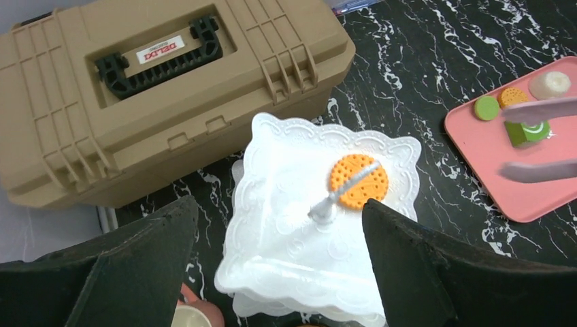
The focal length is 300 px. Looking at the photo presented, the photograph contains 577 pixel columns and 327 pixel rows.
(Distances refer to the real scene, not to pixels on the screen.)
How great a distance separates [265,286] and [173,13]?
33.1 centimetres

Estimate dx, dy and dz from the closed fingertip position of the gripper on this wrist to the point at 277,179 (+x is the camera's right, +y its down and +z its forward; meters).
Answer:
(-0.003, -0.007, 0.096)

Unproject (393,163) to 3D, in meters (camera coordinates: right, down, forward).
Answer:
(0.093, -0.002, 0.246)

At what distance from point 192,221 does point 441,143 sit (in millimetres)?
508

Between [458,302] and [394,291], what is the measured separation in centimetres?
3.9

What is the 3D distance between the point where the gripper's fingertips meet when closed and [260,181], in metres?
0.10

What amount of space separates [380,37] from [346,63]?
0.951 feet

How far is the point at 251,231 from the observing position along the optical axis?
0.23 m

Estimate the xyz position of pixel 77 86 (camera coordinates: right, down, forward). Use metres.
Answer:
(-0.233, -0.090, 0.330)

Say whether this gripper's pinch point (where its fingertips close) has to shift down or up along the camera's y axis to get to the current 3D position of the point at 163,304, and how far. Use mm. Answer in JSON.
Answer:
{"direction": "down", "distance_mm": 32}

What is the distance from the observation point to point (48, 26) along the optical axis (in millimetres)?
359

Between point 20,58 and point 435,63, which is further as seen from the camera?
point 435,63

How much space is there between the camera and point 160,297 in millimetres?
103

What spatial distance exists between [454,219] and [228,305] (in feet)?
1.29

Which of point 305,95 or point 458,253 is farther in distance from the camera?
point 305,95

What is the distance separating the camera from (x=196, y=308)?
0.38 m

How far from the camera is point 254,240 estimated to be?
0.23 m

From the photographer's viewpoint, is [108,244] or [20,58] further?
[20,58]

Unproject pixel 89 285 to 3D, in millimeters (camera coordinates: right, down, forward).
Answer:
(-44, 27, 65)

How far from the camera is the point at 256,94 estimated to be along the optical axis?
0.35m

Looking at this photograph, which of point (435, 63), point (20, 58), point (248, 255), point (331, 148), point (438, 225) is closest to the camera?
point (248, 255)

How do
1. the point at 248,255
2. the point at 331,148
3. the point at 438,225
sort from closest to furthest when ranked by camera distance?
the point at 248,255 < the point at 331,148 < the point at 438,225

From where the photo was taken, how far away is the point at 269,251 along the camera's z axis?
0.764 ft

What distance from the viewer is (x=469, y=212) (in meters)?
0.49

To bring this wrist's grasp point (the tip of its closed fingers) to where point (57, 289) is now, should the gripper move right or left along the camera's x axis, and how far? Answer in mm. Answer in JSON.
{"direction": "left", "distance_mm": 41}

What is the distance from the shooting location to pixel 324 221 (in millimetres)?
240

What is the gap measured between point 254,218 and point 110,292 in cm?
16.6
